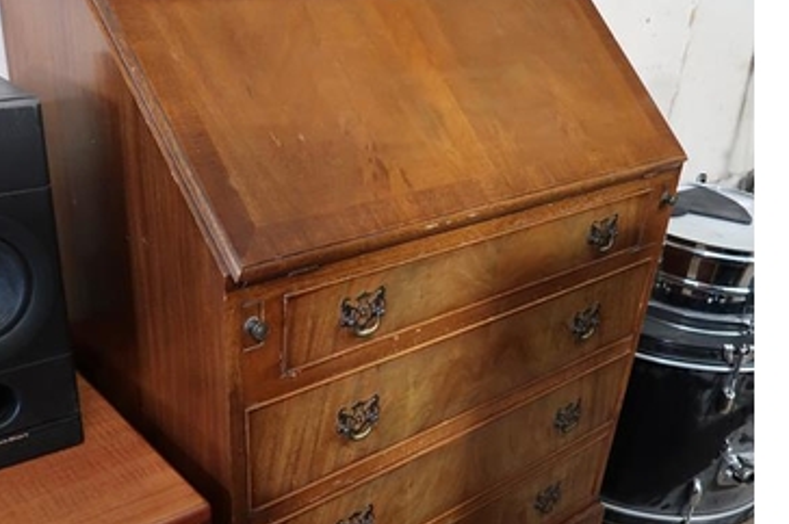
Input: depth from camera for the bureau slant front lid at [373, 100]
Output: 1.64 m
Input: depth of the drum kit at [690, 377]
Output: 2.29 m
